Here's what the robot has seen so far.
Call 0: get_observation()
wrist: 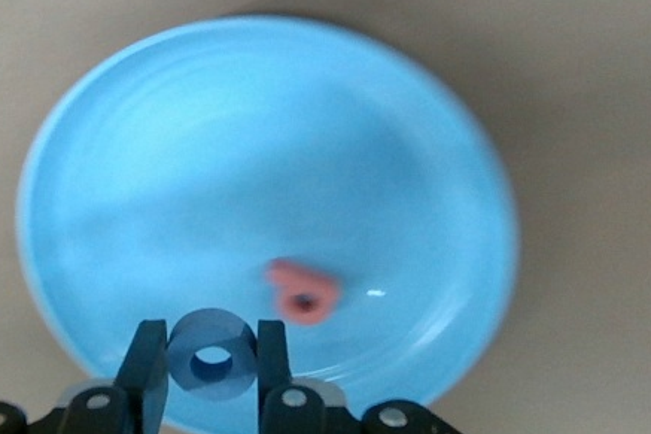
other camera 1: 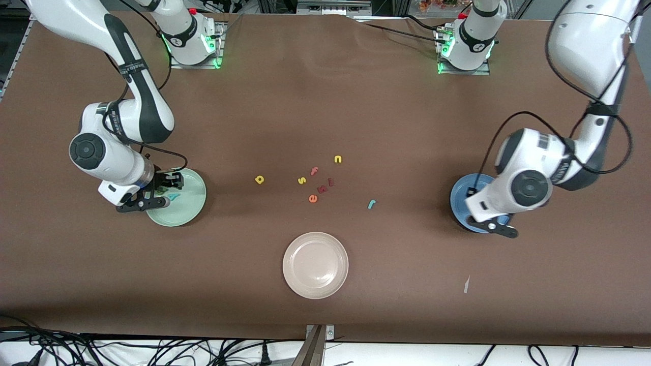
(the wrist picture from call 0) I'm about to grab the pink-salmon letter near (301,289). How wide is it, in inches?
about 1.2 inches
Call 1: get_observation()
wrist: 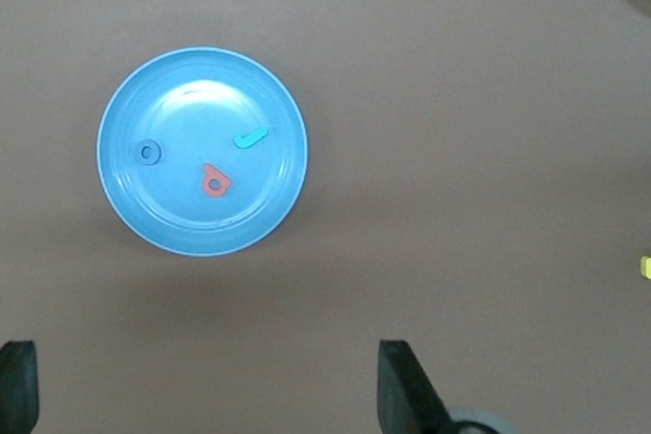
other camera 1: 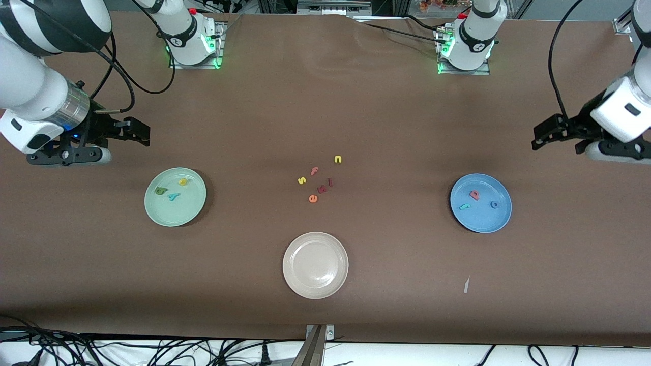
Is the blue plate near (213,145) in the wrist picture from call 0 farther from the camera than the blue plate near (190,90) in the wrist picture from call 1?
no
